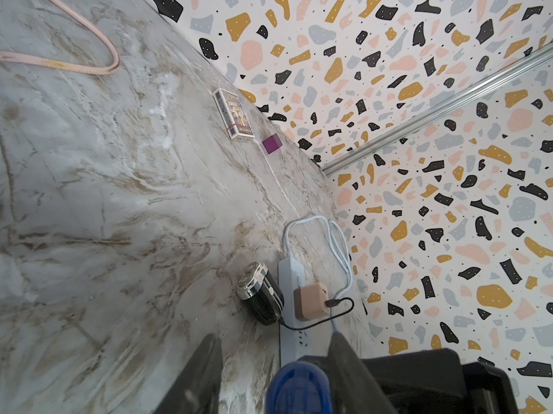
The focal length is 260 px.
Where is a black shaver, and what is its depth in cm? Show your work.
Location: (258, 289)
Endpoints: (245, 269), (277, 320)
Apparent span = √((277 - 245)² + (320 - 269)²) = 60 px
Actual span ≈ 7.4 cm
Depth = focal length · actual span / apparent span = 260 · 7.4 / 60 = 32.1 cm
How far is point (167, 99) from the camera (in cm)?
36.4
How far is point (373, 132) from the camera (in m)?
0.857
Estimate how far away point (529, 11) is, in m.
0.598
